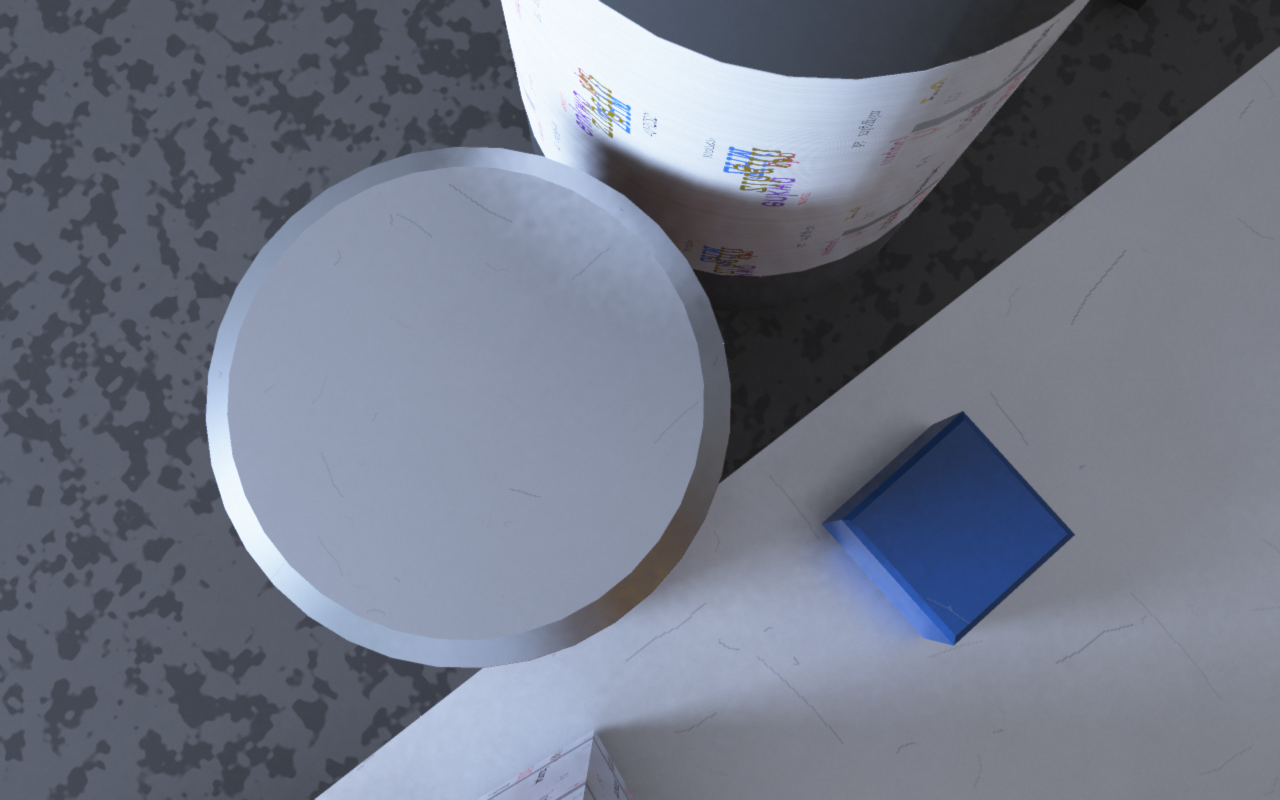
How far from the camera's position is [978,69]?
17.4cm

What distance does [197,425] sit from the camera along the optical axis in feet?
1.040

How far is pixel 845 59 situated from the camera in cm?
16.1

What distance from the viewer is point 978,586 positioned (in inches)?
11.16

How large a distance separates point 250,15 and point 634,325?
162mm

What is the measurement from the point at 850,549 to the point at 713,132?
134 millimetres

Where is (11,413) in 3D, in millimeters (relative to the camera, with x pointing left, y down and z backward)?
(133, 3, -317)

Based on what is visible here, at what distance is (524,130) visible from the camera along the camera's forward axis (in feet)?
1.066

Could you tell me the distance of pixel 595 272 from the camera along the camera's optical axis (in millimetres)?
210

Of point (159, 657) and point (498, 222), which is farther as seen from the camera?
point (159, 657)

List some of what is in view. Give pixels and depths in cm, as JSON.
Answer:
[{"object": "cube", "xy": [948, 529], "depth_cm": 28.5}]

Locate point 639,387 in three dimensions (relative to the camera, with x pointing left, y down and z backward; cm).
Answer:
(0.0, -0.2, -20.8)

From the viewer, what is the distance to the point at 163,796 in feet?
1.013

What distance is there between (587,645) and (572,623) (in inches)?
4.30

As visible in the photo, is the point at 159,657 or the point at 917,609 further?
the point at 159,657

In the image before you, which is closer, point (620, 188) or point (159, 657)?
point (620, 188)

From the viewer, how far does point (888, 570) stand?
285 mm

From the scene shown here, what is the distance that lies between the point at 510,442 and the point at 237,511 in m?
0.039
